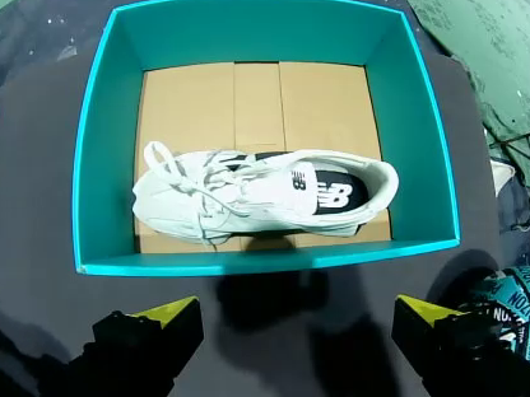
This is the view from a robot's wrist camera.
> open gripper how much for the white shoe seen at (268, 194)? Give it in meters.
0.075 meters
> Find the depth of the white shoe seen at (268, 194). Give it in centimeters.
24.5 centimeters
